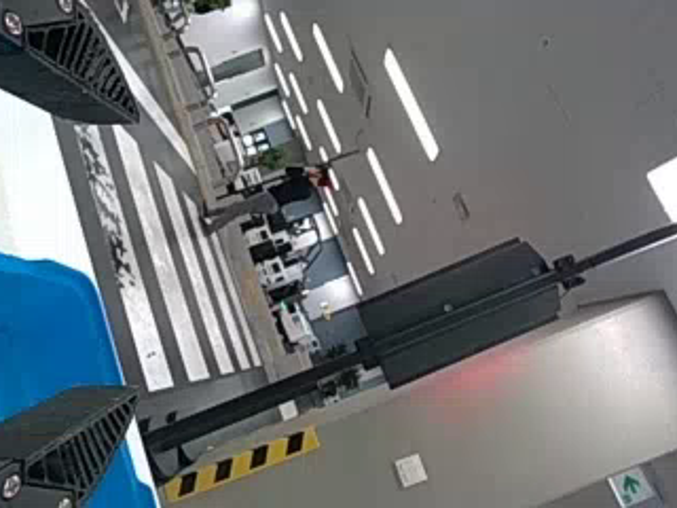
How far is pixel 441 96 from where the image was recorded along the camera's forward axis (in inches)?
163.49

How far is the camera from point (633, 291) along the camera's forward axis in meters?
2.65

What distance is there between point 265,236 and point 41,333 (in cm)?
921.6

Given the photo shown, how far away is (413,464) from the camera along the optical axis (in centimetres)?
224.1

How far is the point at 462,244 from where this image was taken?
4.93 metres

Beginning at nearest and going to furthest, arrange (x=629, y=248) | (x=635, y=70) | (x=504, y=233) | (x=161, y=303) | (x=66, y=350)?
(x=66, y=350) → (x=629, y=248) → (x=635, y=70) → (x=161, y=303) → (x=504, y=233)

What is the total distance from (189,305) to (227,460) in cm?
184.7

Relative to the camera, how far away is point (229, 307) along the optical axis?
5628 mm

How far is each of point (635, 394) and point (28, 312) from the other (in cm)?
264.7

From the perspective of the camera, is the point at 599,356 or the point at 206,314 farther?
the point at 206,314

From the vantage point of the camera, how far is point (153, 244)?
3481 mm

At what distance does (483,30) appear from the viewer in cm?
320.4

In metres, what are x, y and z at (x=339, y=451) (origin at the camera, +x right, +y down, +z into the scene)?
(0.001, 0.974, 2.264)

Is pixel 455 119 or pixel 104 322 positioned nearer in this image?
pixel 104 322

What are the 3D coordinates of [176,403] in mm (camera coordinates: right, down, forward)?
(-1006, 926, 2784)

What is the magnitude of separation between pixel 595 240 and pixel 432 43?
217.8 cm

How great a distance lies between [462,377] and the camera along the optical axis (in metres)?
2.33

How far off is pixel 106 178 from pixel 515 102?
2.79 metres

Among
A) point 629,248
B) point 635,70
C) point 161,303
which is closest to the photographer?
point 629,248

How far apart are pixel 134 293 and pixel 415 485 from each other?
191.5 cm

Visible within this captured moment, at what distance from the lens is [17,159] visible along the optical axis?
1.716 ft

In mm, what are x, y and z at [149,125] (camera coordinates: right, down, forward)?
(-2057, -1391, 4834)

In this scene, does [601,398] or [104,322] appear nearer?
[104,322]
